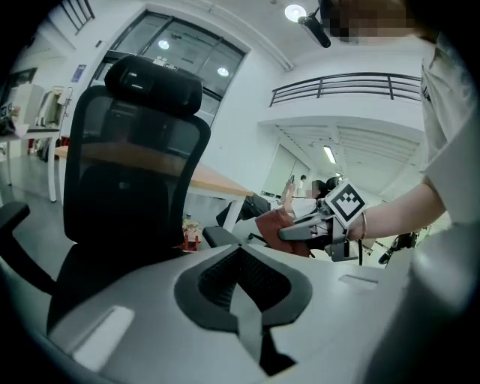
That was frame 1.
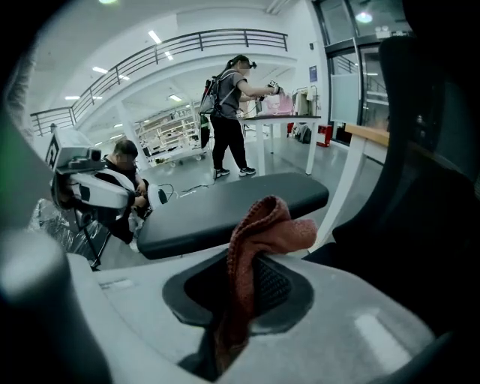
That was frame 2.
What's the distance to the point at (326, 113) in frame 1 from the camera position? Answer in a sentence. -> It's 152 centimetres away.
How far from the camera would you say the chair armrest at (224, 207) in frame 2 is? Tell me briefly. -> Roughly 12 centimetres.
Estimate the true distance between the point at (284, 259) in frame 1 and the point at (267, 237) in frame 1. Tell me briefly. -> 20 centimetres or so.
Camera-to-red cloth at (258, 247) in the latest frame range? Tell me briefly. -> Estimated at 8 centimetres.
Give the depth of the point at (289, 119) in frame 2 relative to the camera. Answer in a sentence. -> I'd estimate 89 centimetres.
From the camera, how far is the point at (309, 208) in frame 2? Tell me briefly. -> Close to 11 centimetres.
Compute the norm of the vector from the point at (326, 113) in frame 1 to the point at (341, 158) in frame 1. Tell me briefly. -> ~248 centimetres
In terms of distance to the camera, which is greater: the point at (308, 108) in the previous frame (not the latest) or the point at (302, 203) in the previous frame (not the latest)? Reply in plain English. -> The point at (308, 108) in the previous frame (not the latest), I'd say.
